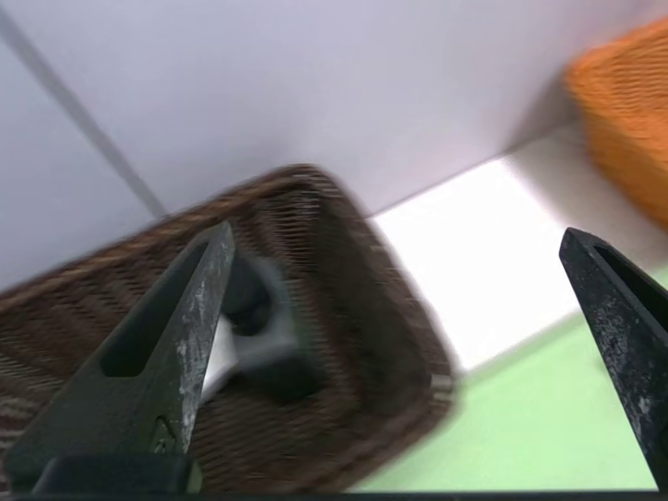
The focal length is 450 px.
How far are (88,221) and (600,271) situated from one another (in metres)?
0.287

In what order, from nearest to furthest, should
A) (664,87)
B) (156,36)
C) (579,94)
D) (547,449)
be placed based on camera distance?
(156,36), (547,449), (579,94), (664,87)

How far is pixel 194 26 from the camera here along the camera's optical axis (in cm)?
22.9

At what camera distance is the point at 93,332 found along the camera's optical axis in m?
0.335

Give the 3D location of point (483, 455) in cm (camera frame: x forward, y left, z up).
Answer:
(29.7, -10.2, -13.9)

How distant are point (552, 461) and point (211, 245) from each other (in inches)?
11.28

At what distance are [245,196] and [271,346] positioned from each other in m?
0.114

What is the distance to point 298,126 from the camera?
303mm

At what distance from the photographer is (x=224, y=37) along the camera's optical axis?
0.240m

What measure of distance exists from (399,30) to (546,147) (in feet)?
0.732

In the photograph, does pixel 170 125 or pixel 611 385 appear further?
pixel 611 385

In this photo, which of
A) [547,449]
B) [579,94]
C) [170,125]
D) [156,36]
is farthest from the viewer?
[579,94]

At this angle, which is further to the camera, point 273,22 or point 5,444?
point 5,444

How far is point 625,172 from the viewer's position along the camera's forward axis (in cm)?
36.3

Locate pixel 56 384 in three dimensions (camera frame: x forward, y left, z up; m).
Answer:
(0.350, 0.211, -0.102)

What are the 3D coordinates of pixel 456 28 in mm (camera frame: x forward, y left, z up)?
(298, -83, 150)

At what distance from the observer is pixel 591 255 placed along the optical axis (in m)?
0.102

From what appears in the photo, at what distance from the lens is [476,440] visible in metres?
0.303

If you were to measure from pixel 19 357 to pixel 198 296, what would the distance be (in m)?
0.299

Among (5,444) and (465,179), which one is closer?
(5,444)

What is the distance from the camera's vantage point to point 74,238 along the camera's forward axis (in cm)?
29.2

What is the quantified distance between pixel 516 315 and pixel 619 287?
27.1 centimetres

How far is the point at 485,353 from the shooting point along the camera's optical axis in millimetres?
333
